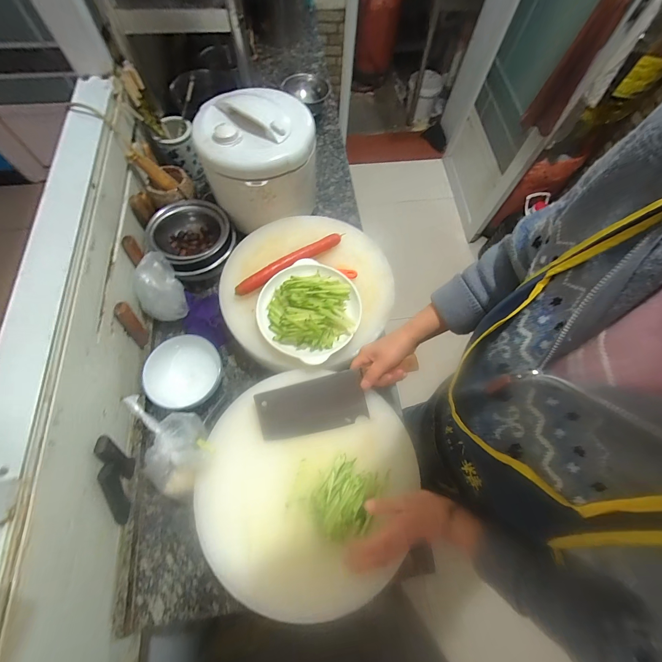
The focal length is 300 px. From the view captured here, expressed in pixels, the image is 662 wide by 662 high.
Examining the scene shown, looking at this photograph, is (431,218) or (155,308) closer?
(155,308)

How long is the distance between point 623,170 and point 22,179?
277.1 centimetres

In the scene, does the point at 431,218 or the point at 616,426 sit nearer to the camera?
the point at 616,426

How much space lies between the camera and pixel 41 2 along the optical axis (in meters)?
0.566

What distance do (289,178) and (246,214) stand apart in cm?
14.5

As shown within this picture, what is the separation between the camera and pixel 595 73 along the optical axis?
1.008 meters

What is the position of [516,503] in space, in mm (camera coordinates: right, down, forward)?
(234, 218, 379)

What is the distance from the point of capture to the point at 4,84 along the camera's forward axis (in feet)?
4.628

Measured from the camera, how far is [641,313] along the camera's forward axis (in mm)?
193

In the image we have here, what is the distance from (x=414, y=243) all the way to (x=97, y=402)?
1949mm

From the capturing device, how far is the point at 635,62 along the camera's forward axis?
39.65 inches

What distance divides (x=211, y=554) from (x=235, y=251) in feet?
1.835

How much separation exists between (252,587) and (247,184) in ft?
2.298

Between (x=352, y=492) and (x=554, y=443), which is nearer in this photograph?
(x=554, y=443)

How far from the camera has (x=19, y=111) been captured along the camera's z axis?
1.518m

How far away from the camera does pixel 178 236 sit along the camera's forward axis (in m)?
0.749

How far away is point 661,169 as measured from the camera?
21.0 cm

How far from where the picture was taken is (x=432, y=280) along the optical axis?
2071 mm

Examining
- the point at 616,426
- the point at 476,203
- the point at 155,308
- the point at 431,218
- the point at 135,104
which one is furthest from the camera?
the point at 431,218

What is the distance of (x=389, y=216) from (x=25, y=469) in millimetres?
2042

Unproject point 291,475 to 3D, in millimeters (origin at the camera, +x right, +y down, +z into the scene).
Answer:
(-66, 244, 506)

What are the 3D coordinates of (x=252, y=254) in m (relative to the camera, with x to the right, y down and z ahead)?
(-0.171, -0.167, 0.658)

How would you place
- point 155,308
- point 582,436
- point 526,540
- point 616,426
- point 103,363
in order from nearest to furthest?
point 616,426
point 582,436
point 526,540
point 103,363
point 155,308
